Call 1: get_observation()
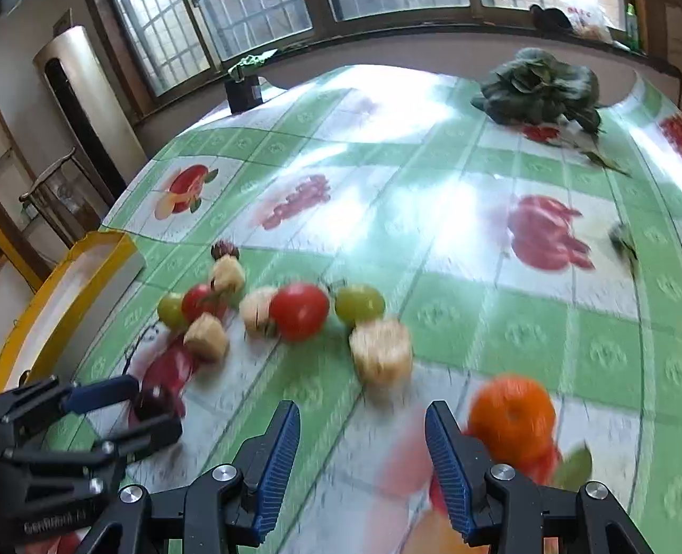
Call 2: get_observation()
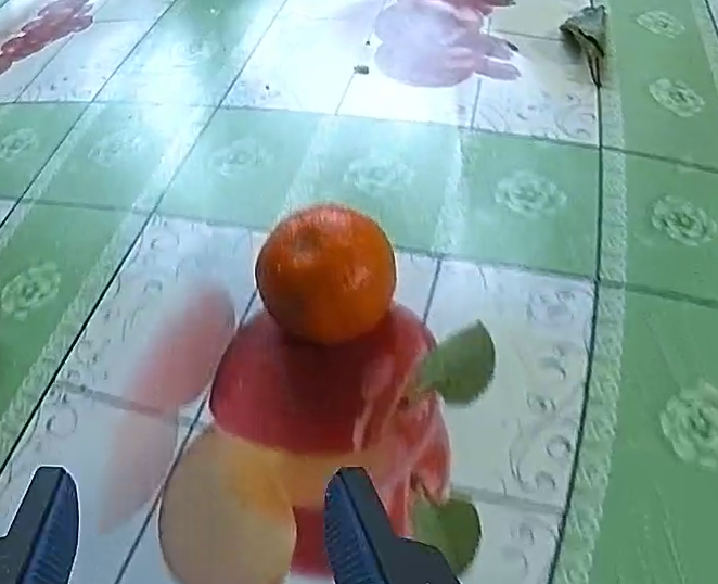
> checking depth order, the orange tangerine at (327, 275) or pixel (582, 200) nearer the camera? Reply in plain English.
the orange tangerine at (327, 275)
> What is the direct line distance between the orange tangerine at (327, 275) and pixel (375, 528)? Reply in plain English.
Best guess: 73 millimetres.
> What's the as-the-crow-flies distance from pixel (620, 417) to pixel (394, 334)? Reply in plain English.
I'd say 64 millimetres.
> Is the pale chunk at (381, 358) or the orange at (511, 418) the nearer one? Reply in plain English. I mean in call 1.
The orange, by the look of it.
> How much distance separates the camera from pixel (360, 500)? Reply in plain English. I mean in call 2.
The camera is 107 millimetres from pixel (360, 500).
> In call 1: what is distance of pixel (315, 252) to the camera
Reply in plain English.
Its depth is about 237 millimetres.
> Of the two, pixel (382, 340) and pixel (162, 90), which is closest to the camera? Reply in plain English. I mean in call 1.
I'd say pixel (382, 340).
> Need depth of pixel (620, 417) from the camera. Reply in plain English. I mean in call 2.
About 158 millimetres.
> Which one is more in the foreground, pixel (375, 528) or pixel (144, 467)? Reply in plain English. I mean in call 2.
Pixel (375, 528) sits closer.
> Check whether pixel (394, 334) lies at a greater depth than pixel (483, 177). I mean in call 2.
no
